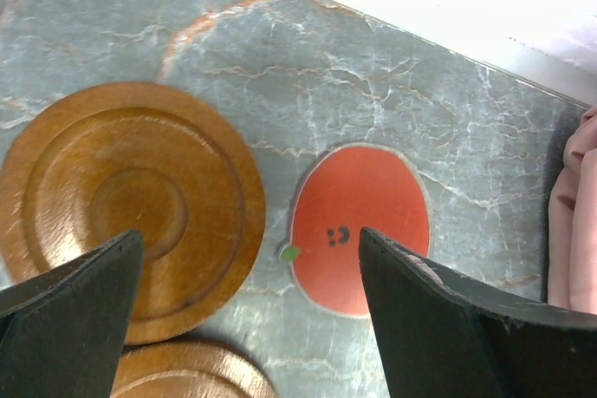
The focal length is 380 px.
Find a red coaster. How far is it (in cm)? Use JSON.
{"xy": [361, 192], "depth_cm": 18.9}
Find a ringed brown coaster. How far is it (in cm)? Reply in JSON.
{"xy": [129, 159], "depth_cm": 15.9}
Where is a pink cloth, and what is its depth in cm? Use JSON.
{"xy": [583, 193], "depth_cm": 18.5}
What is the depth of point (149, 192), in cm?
16.2
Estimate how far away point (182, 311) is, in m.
0.164
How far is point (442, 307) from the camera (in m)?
0.083
